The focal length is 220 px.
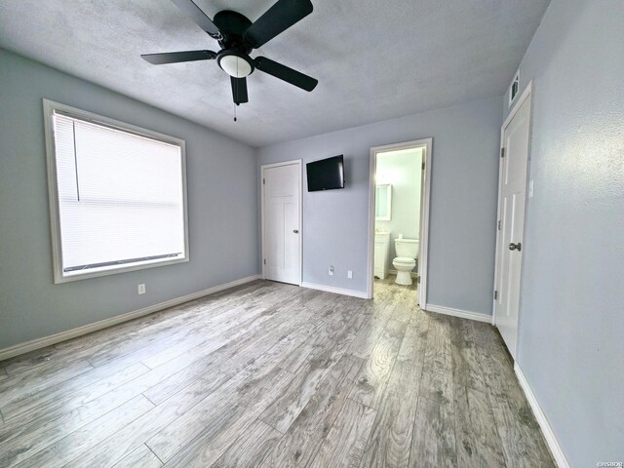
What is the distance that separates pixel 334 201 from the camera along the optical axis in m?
3.28

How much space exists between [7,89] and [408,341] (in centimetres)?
395

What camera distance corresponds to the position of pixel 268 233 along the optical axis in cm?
402

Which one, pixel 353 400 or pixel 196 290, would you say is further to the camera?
pixel 196 290

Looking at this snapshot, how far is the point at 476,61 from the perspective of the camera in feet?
5.84

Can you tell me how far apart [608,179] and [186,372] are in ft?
8.22

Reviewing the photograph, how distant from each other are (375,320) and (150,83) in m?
3.33

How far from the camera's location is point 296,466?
1.00 m

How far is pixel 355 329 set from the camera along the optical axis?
7.40 ft

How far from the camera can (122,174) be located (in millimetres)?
2396

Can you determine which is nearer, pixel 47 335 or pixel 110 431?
pixel 110 431

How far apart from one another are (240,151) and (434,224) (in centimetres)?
314

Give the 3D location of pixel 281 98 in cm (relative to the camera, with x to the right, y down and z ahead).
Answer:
(-33, -144, 234)

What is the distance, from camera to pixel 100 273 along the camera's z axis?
2219mm

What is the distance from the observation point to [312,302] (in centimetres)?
297

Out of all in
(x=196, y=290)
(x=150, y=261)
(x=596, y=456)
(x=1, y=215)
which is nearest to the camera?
(x=596, y=456)

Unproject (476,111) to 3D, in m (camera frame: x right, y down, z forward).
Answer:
(1.77, -1.32, 2.36)

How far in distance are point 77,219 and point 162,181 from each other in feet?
2.95

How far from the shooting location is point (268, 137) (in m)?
3.51

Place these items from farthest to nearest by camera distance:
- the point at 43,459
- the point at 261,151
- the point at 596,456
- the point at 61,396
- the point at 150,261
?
the point at 261,151 → the point at 150,261 → the point at 61,396 → the point at 43,459 → the point at 596,456

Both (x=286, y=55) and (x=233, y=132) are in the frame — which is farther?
(x=233, y=132)

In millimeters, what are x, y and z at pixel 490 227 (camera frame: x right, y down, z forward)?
(1923, -68, 2355)

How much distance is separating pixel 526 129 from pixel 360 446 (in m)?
2.30
